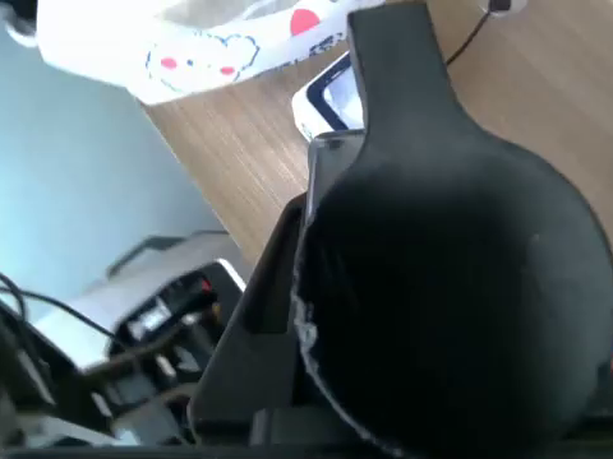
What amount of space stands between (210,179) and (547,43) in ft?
1.260

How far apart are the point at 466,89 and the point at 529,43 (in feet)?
0.299

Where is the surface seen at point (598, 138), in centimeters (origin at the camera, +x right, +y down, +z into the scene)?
(28.8, -9.0, 38.3)

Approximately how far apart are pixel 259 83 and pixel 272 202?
0.139 meters

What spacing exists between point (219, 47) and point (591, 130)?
1.186ft

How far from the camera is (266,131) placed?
435 mm

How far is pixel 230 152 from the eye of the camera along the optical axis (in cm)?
43.2

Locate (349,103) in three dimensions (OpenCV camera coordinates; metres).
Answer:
(0.039, -0.112, 0.367)

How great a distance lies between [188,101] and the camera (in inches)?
18.04

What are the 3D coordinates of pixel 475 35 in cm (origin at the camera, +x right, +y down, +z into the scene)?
(18.6, -21.4, 43.9)

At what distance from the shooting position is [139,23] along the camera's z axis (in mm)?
419

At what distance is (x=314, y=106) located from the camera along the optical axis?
36.7cm

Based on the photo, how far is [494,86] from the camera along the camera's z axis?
41.6 cm

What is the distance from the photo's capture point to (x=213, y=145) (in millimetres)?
437

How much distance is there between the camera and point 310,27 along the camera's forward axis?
14.38 inches

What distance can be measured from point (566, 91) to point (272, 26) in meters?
0.300

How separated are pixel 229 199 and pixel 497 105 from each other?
28.8 centimetres

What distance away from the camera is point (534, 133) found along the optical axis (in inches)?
15.53
